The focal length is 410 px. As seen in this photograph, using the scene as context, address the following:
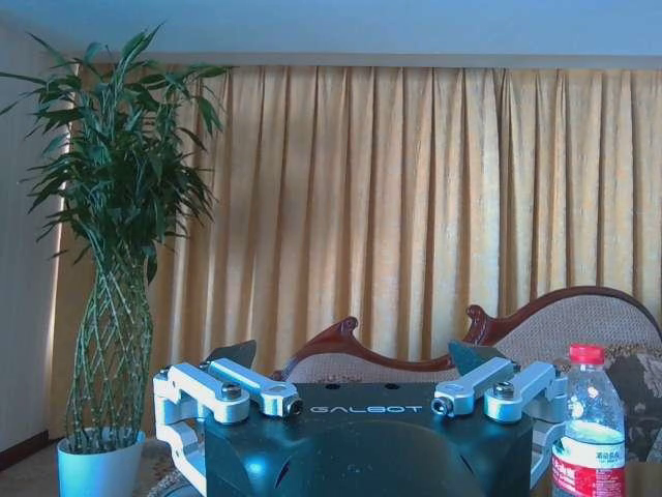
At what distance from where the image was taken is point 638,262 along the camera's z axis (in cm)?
230.3

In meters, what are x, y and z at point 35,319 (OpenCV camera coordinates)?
(-1.699, 0.375, 2.308)

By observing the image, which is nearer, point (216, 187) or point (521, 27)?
point (521, 27)

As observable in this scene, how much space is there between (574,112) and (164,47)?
2368mm

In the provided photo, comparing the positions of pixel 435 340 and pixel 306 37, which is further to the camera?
pixel 435 340

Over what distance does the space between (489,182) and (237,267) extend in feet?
5.088

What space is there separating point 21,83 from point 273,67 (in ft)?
4.330

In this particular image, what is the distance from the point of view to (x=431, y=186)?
7.842 ft

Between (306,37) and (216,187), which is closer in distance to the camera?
(306,37)

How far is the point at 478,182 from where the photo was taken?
2350 mm

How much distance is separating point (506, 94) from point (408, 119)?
597 millimetres

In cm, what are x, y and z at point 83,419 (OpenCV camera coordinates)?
(-105.6, 70.2, 170.8)

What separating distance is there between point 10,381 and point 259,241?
151.1 centimetres

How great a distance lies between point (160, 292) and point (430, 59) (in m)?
2.074

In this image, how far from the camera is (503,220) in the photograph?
7.678 ft

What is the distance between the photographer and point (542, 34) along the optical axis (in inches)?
76.32

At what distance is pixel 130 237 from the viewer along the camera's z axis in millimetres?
1734

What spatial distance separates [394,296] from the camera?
2341 mm

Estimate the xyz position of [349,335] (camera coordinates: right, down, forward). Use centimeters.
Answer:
(7.4, 37.0, 184.0)

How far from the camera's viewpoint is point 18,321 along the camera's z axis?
86.14 inches

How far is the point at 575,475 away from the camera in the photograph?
1.334ft
